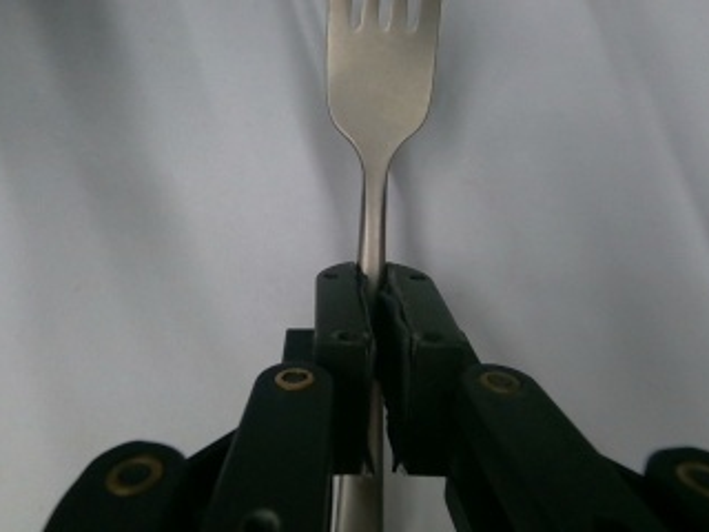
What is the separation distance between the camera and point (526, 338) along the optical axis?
0.124 metres

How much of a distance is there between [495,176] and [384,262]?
0.044 metres

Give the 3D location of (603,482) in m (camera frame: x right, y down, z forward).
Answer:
(0.026, 0.023, 0.053)

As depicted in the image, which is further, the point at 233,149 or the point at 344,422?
the point at 233,149

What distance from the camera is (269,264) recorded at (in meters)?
0.126

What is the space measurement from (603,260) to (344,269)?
69 millimetres

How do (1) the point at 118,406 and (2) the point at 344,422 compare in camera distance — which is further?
(1) the point at 118,406

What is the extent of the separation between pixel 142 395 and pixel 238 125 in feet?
0.254

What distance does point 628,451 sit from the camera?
0.123m

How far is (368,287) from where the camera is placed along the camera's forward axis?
97mm

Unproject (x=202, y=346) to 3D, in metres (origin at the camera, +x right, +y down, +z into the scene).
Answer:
(-0.041, 0.022, 0.126)

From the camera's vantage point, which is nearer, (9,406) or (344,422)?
(344,422)

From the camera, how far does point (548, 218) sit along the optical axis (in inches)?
4.94

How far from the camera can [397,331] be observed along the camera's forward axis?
82mm

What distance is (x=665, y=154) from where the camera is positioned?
0.411 ft

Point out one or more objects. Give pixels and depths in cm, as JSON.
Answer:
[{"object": "fork", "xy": [379, 67], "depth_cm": 10.0}]

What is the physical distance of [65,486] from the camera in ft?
0.414

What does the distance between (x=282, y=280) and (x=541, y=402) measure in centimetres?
7.6
